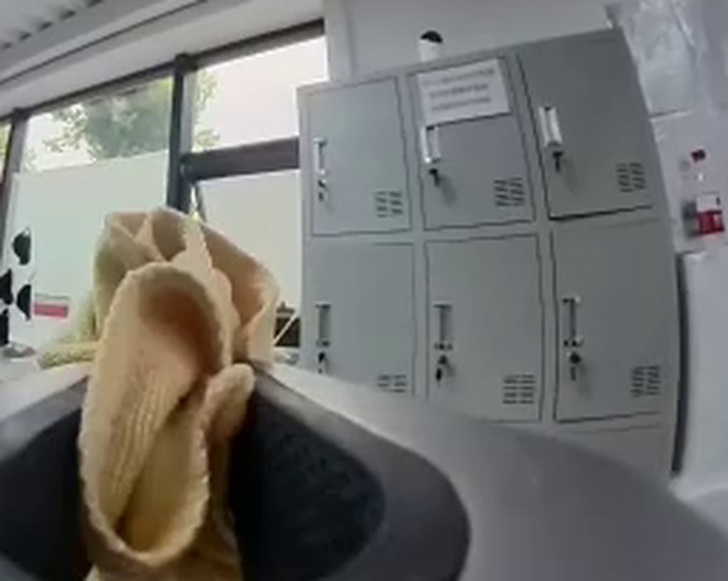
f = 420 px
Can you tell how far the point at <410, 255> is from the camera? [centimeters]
~113.2 centimeters
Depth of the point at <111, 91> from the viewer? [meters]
~2.247 meters
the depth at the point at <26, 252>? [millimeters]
~2436 millimeters
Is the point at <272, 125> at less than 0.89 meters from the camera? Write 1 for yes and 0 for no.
0
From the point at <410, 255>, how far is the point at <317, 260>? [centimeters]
~24.3 centimeters
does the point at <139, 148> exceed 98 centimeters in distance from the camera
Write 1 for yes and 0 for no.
1
